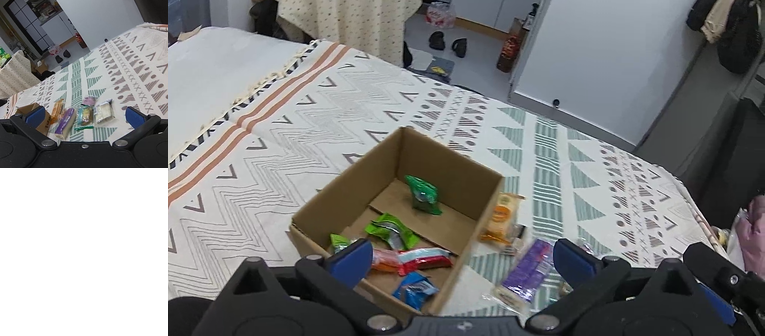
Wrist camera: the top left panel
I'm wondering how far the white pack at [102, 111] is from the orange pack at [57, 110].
20.4 cm.

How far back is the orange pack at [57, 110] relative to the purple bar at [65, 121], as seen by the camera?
8.0 cm.

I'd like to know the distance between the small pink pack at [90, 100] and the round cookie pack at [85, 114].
6.1 cm.

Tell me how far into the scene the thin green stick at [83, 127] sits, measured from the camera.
36.1 cm.

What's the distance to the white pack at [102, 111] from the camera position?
34.6 cm.

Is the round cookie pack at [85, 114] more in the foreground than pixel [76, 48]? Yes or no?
Yes.

